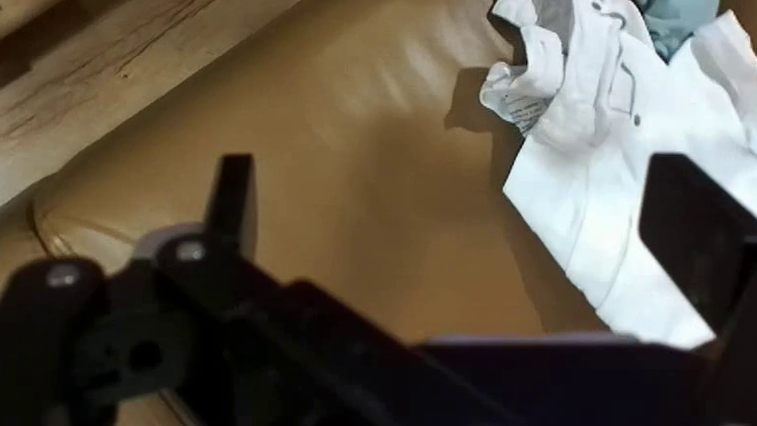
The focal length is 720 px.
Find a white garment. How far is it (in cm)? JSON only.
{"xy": [608, 107], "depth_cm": 58.3}
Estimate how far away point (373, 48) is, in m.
0.604
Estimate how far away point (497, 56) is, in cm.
62.1
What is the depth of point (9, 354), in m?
0.091
